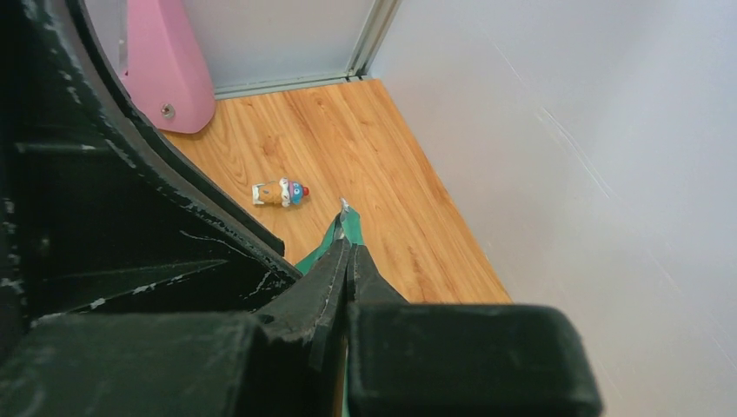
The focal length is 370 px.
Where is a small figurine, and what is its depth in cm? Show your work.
Location: (282, 191)
Endpoints: (253, 200), (305, 186)
Size in pixels = √((305 − 253)² + (200 − 186)²) = 54 px
True size ≈ 7.5 cm
Distance from the camera = focal length × true size / size in pixels = 370 × 7.5 / 54 = 51.4 cm
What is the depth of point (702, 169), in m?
0.37
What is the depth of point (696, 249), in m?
0.39
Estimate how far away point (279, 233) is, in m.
0.53
